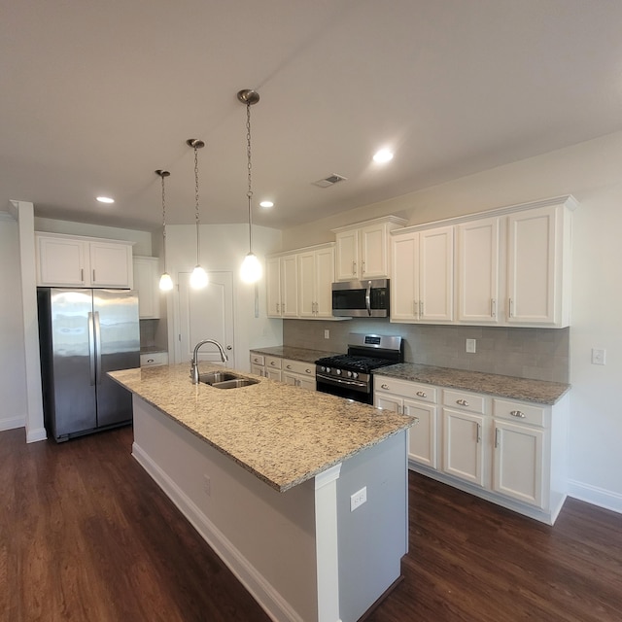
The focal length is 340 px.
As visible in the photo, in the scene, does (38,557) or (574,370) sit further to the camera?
(574,370)

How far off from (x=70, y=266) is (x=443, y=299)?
429 centimetres

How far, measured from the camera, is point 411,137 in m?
2.35

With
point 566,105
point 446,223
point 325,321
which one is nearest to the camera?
point 566,105

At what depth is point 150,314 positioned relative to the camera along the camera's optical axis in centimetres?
504

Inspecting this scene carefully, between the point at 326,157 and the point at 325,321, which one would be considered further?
the point at 325,321

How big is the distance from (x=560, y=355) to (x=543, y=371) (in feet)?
0.59

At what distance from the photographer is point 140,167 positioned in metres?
2.81

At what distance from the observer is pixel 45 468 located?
3.26m

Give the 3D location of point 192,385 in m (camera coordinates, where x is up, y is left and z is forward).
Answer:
(-0.60, 0.95, 2.70)

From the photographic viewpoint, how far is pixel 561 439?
2479 mm

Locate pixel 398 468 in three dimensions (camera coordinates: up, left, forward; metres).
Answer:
(-0.89, -0.50, 1.90)

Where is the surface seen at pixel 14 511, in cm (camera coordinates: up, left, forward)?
(-154, 228, 259)

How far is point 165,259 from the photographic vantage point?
4.75 m

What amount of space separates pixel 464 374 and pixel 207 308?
3537 mm

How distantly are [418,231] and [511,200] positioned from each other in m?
0.78

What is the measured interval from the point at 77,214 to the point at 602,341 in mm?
5532

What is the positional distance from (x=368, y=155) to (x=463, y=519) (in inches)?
110

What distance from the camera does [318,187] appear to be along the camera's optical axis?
3.36m

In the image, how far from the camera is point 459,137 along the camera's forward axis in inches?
92.7

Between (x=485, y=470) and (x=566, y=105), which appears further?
(x=485, y=470)

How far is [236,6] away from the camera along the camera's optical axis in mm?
1312

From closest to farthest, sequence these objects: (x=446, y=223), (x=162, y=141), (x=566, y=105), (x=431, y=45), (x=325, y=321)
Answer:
(x=431, y=45) < (x=566, y=105) < (x=162, y=141) < (x=446, y=223) < (x=325, y=321)
